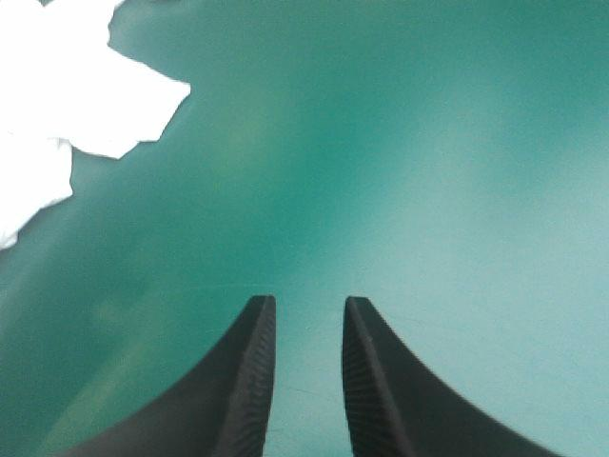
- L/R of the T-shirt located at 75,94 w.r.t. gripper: Left.
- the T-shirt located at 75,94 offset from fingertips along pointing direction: 0.33 meters.
